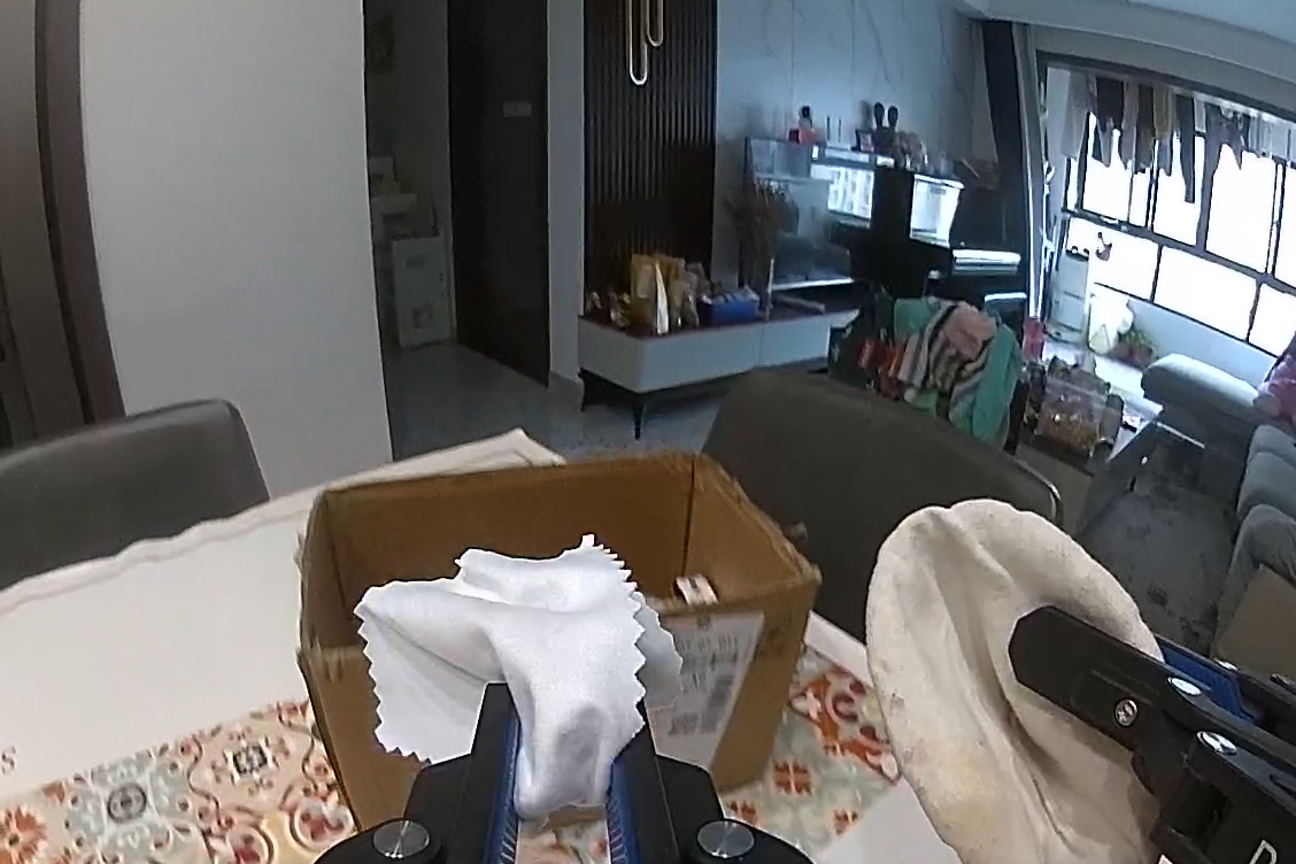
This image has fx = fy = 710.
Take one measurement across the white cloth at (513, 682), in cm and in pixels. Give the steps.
Physical size ≈ 6.1 cm
Edge pixels: (378, 706), (677, 653)
Size in pixels = sqrt((677 - 378)^2 + (706 - 653)^2) = 304 px
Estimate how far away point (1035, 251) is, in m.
3.621
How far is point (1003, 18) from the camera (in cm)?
289.0
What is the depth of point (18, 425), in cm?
127.8
